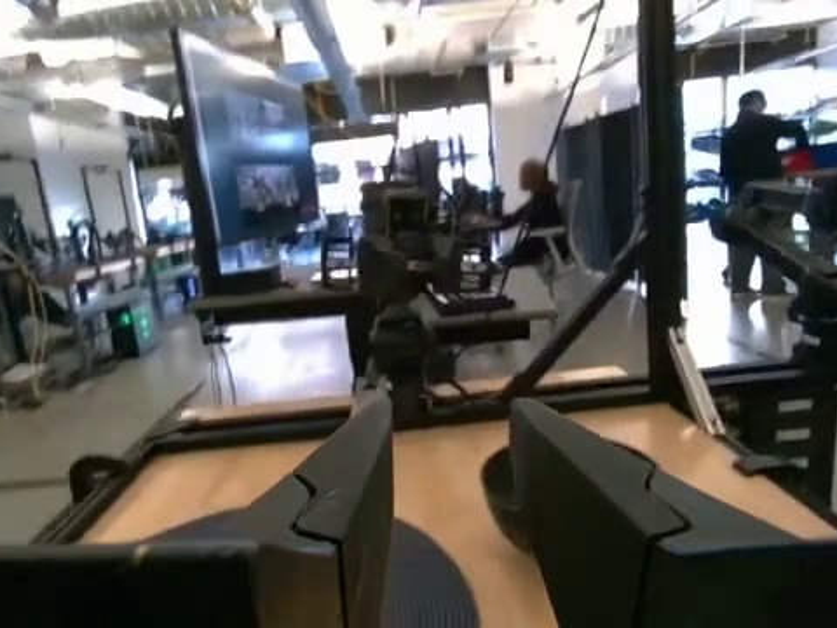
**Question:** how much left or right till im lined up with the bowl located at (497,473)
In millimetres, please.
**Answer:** To line the gripper up with the bowl located at (497,473), it needs to move 82 mm to the right.

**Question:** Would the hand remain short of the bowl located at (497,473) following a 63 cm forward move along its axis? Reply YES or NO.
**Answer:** NO.

